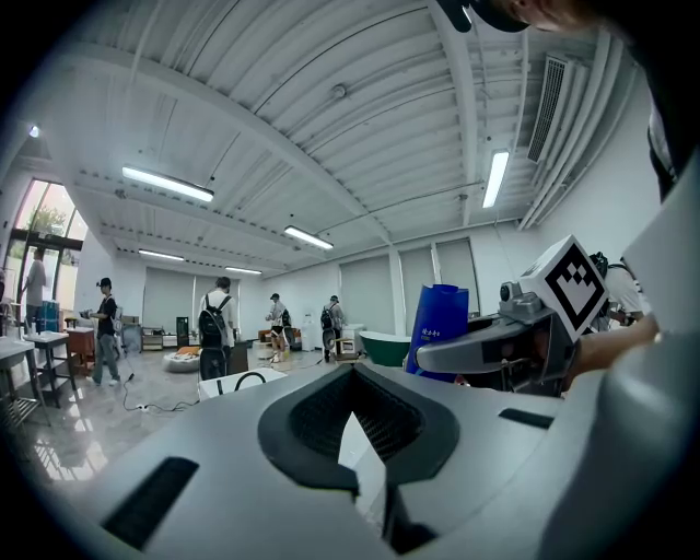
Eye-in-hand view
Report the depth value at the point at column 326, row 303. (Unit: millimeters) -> It's about 4685 mm away.
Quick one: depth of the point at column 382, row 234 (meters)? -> Estimated at 3.376 m.
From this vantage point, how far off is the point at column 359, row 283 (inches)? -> About 171.7 in.
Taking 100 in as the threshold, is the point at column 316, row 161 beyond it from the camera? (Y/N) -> N.
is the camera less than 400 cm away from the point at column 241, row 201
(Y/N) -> Y.
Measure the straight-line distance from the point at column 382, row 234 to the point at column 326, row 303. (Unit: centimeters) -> approx 249.5 cm
